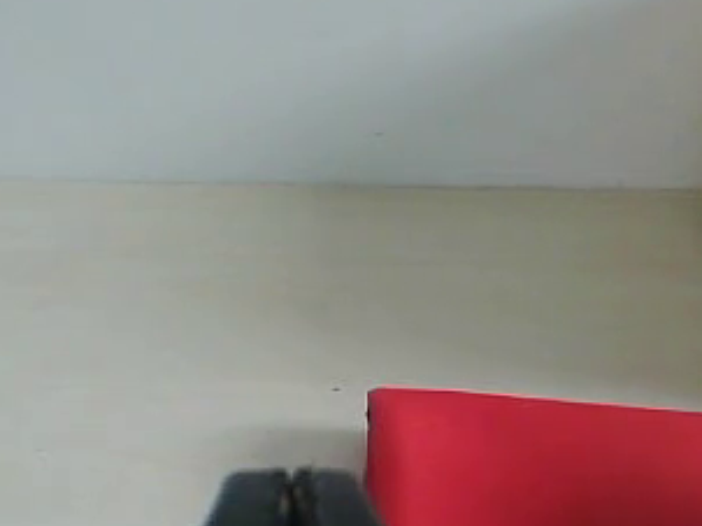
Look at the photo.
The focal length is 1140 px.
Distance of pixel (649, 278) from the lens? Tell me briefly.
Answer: The camera is separated from pixel (649, 278) by 601mm.
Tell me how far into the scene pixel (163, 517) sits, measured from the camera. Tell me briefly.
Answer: The distance from the camera to pixel (163, 517) is 432mm.
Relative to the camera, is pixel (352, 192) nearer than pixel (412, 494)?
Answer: No.
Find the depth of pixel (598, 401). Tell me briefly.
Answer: The depth of pixel (598, 401) is 501mm.
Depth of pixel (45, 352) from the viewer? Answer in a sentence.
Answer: The distance from the camera to pixel (45, 352) comes out to 533mm.
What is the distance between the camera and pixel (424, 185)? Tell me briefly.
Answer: In camera coordinates, pixel (424, 185) has a depth of 703mm.
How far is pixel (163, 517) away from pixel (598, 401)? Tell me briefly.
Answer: Taking depth into account, pixel (163, 517) and pixel (598, 401) are 194mm apart.
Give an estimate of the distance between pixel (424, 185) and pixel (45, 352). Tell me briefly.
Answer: Pixel (45, 352) lies at a distance from pixel (424, 185) of about 269mm.
